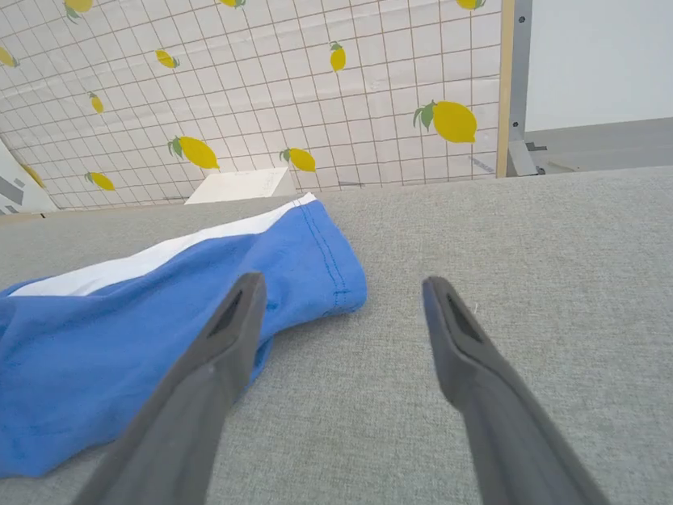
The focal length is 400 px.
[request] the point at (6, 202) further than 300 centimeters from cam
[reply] No.
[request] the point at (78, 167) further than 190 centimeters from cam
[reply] No.
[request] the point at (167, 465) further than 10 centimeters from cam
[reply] No.
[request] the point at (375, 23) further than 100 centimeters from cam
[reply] No.
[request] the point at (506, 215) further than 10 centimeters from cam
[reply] Yes.
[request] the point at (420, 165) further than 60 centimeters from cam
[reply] Yes.
